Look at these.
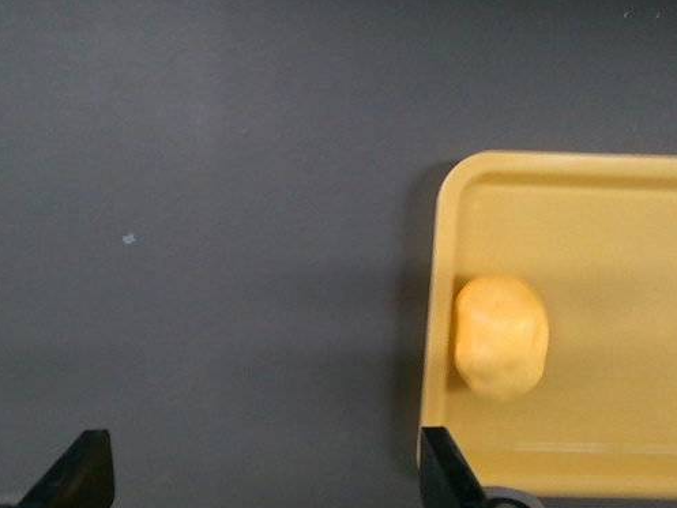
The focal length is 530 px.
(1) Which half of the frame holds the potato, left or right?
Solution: right
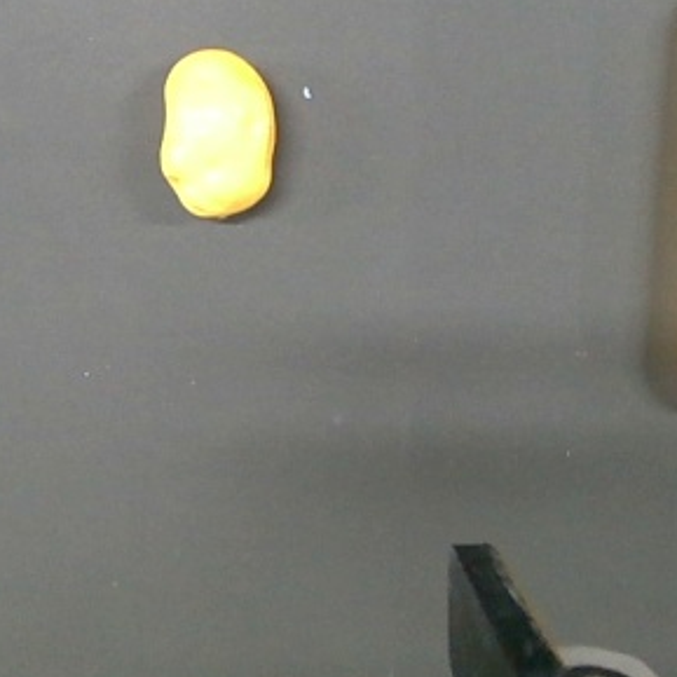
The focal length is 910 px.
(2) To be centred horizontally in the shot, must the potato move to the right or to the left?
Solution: right
